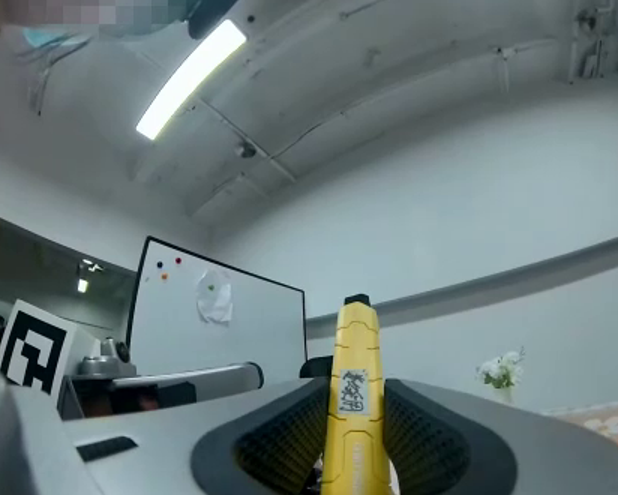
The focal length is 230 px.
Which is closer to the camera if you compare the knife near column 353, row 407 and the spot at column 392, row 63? the knife near column 353, row 407
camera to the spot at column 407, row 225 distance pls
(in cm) 151 cm
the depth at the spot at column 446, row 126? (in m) 1.60 m
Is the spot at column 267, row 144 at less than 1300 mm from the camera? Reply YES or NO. NO
